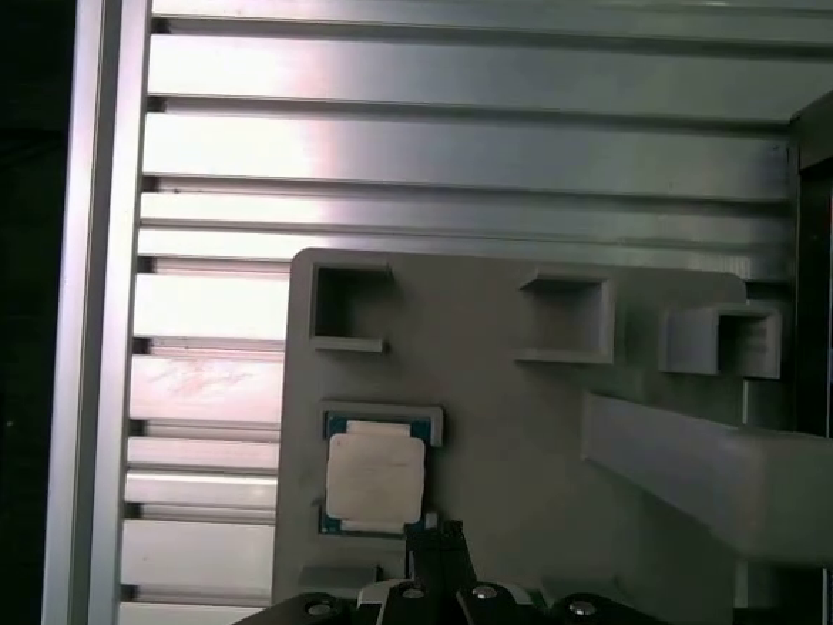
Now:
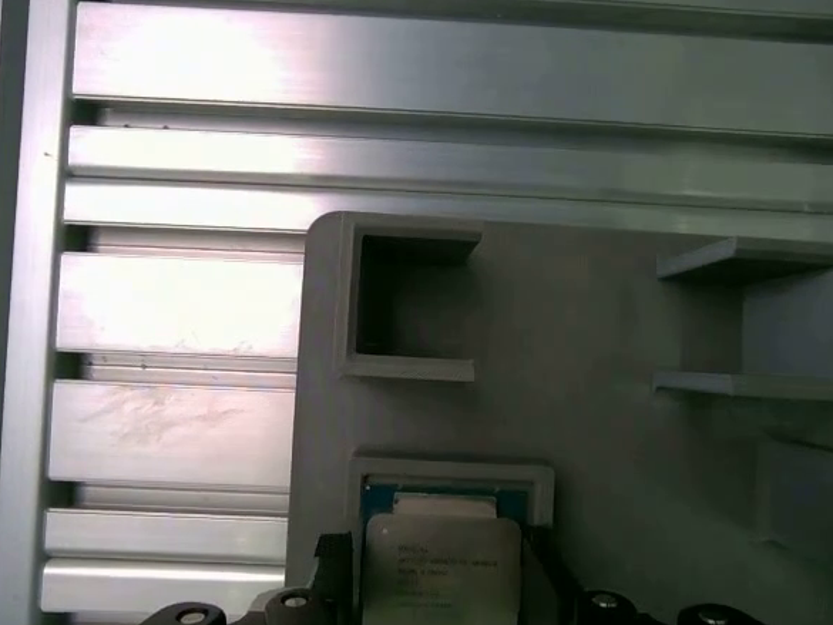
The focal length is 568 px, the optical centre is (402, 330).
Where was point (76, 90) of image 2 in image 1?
[145, 169]
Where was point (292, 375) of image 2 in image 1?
[282, 351]
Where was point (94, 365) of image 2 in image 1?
[155, 346]
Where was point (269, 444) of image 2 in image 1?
[268, 396]
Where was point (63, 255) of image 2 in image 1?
[137, 276]
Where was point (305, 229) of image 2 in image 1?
[291, 259]
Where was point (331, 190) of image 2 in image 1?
[307, 232]
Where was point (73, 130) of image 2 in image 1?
[143, 195]
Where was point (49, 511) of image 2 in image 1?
[129, 439]
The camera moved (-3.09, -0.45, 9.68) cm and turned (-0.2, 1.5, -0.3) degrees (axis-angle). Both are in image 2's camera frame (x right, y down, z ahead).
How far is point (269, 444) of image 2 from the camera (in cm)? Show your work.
Match in image 1: (268, 396)
Lens distortion: small
With the camera's turn undone = (268, 396) rotated by (0.2, -1.5, 0.3) degrees = (252, 394)
Disparity in y = 394 - 444 = -50 px
Pixels from centre = 394 - 330 = 64 px
Depth = (focal length * move down - pixels from centre * move ahead) / disparity = (568 * (-0.45) - 64 * 9.68) / (-50) = (-255.6 - 619.52) / (-50) = -875.12 / (-50) = 17.5 cm
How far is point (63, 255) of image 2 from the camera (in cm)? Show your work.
Match in image 1: (137, 276)
Lens distortion: small
With the camera's turn undone = (137, 276) rotated by (0.2, -1.5, 0.3) degrees = (119, 272)
Disparity in x = 119 - 63 = 56 px
Pixels from centre = 119 - 402 = -283 px
Depth = (focal length * move right - pixels from centre * move ahead) / disparity = (568 * (-3.09) - (-283) * 9.68) / 56 = (-1755.12 - (-2739.44)) / 56 = 984.32 / 56 = 17.6 cm
